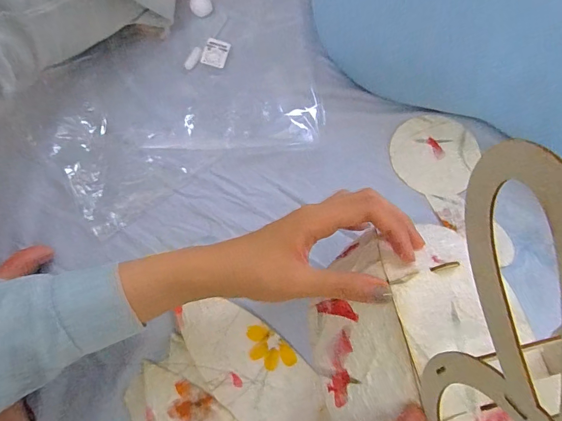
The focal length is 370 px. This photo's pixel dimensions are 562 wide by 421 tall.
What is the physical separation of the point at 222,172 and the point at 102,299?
212 millimetres

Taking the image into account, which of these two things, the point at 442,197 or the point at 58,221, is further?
the point at 442,197

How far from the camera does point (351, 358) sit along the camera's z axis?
26.2 cm

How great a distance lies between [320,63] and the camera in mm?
491

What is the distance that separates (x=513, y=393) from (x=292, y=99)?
1.296 feet

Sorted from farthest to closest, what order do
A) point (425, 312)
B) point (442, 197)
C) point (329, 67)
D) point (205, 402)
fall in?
point (329, 67), point (442, 197), point (205, 402), point (425, 312)

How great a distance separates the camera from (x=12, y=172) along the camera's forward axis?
0.402 metres

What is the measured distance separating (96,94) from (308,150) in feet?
0.886

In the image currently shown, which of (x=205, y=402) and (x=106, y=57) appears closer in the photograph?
(x=205, y=402)

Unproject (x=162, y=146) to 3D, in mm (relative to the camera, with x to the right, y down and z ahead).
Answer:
(-142, -77, 438)

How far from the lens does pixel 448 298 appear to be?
9.53 inches

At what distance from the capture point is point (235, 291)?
27.2 cm

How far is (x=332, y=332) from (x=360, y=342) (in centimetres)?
2.5

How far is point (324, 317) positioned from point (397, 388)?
0.071 metres

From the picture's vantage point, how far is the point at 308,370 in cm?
35.7

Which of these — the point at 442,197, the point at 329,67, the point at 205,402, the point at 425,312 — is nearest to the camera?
the point at 425,312

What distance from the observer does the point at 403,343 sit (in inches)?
9.29

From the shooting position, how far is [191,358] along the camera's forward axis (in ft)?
1.170

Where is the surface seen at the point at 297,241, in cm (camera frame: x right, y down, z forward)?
(1.2, 2.2, 26.3)

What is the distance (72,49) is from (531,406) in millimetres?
496

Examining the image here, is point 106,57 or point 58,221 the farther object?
point 106,57

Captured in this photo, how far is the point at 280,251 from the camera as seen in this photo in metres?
0.264

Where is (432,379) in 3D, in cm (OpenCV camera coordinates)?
(8.4, 9.4, 20.3)
